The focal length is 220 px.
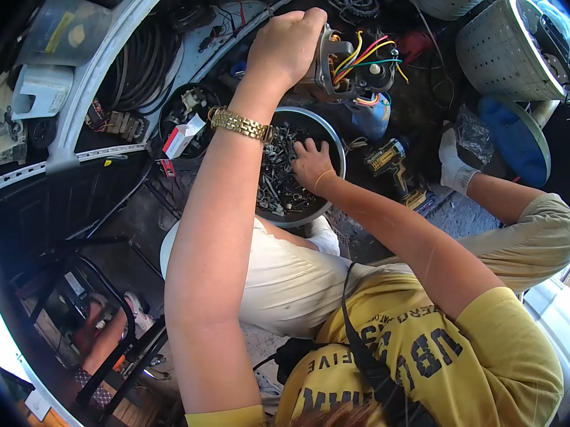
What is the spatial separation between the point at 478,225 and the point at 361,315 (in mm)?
633

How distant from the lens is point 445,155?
0.447 metres

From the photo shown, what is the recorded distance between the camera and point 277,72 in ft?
0.491

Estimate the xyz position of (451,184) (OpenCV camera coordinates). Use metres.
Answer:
(0.415, -0.073, 0.431)

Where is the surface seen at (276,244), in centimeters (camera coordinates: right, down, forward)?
(-1.1, 4.0, 28.6)

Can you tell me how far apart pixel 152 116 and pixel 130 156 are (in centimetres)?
15.0

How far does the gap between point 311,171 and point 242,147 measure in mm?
296

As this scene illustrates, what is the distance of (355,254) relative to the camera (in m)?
0.670

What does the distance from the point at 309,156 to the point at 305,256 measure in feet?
0.741

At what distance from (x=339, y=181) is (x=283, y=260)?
0.204m

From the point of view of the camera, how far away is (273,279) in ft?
0.883

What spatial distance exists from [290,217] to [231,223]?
0.419m

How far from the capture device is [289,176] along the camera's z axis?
52.9 cm

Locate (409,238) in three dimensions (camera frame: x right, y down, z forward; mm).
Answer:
(172, 34, 269)

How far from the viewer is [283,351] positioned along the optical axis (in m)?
0.401

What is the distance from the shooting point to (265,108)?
0.533 feet

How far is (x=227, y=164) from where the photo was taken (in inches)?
6.36

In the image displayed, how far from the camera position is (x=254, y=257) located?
0.254 metres
